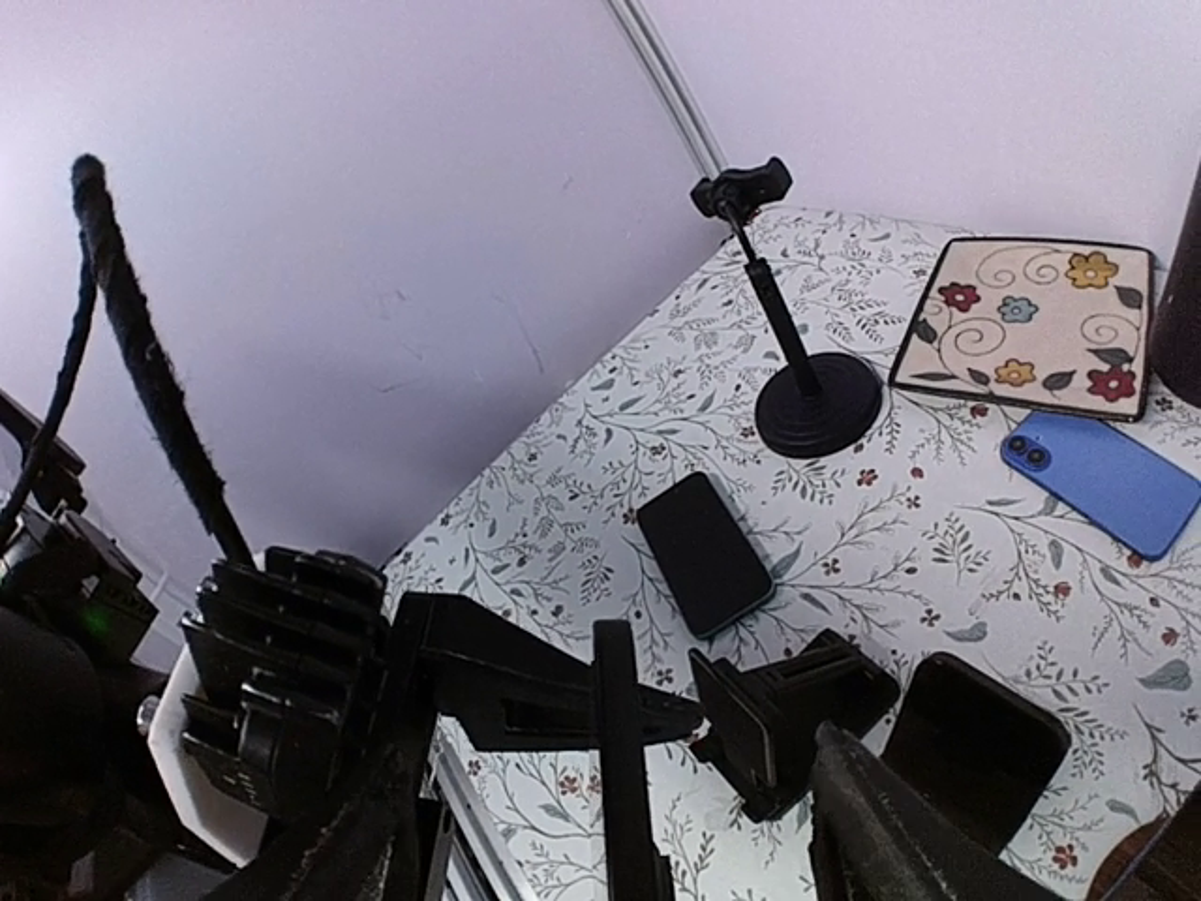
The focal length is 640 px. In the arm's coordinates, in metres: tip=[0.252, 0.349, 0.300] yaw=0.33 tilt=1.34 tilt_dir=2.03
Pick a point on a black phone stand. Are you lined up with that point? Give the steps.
Black phone stand: pixel (764, 712)
Going straight down, the gripper lands: below the image
Offset right in the image ≈ -0.023 m
Offset up in the image ≈ 0.096 m
Image right, in the arm's axes = (cos(yaw), sin(yaw)) = (cos(0.33), sin(0.33)) = (0.946, 0.324)
Image up, in the arm's axes = (-sin(yaw), cos(yaw)) = (-0.324, 0.946)
Move = offset right · image right + offset up · image up = -0.023 · (0.946, 0.324) + 0.096 · (-0.324, 0.946) = (-0.053, 0.083) m
New position = tip + move = (0.252, 0.349) + (-0.053, 0.083) = (0.199, 0.432) m
Length of the move = √((-0.053)² + 0.083²) = 0.098 m
Lined up (within 0.02 m)? 0.098 ≥ 0.02, so no
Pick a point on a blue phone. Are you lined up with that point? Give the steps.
Blue phone: pixel (1136, 496)
Going straight down, the gripper lands: below the image
Offset right in the image ≈ 0.234 m
Offset up in the image ≈ 0.176 m
Image right, in the arm's axes = (cos(yaw), sin(yaw)) = (cos(0.33), sin(0.33)) = (0.946, 0.324)
Image up, in the arm's axes = (-sin(yaw), cos(yaw)) = (-0.324, 0.946)
Move = offset right · image right + offset up · image up = 0.234 · (0.946, 0.324) + 0.176 · (-0.324, 0.946) = (0.164, 0.242) m
New position = tip + move = (0.252, 0.349) + (0.164, 0.242) = (0.416, 0.591) m
Length of the move = √(0.164² + 0.242²) = 0.292 m
Lined up (within 0.02 m)? 0.292 ≥ 0.02, so no
